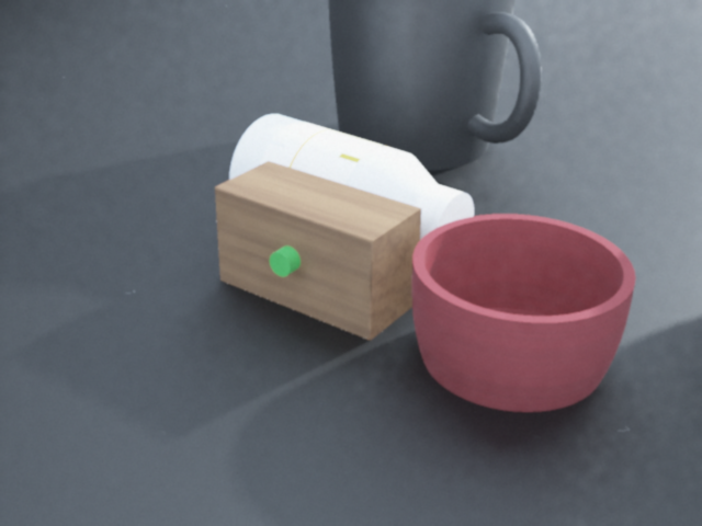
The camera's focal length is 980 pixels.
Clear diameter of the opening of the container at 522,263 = 6.8cm
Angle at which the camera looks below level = 29 deg
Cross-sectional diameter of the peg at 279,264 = 1.0cm
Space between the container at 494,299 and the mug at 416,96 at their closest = 10.5cm
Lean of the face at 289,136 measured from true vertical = 70 deg
